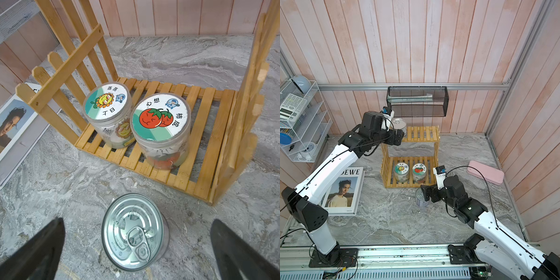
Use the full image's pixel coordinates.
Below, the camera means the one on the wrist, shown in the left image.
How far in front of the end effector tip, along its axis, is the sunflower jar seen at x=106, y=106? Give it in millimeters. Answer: 183 mm
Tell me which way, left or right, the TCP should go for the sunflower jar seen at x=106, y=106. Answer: left
